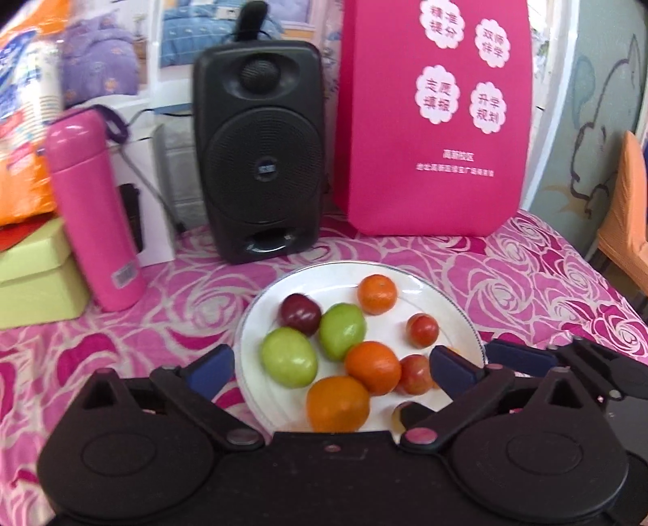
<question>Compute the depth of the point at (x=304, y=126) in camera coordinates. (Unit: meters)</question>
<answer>Roughly 0.248 meters.</answer>
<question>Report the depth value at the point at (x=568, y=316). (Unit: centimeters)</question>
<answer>I'd say 31.5 centimeters.</answer>
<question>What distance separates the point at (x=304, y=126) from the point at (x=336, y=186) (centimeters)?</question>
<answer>About 10.5 centimeters.</answer>
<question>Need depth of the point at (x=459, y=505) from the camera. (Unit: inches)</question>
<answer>Roughly 1.5 inches from the viewpoint.</answer>
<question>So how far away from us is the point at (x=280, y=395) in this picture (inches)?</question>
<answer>8.1 inches from the camera.</answer>
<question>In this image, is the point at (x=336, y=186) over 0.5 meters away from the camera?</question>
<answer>no</answer>
